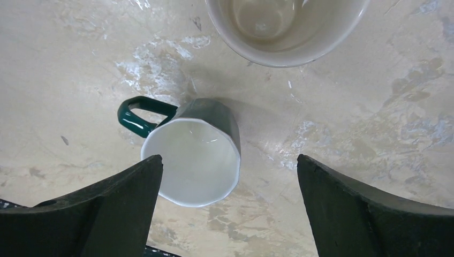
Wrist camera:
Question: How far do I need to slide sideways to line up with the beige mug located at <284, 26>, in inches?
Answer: Something like 2.4 in right.

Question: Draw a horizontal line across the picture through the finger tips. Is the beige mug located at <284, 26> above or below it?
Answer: The beige mug located at <284, 26> appears above the finger tips in the picture.

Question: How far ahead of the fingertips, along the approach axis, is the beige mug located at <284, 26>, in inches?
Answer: Approx. 6.9 in.

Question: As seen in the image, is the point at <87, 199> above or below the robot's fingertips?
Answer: In the image, the point at <87, 199> is below the robot's fingertips.

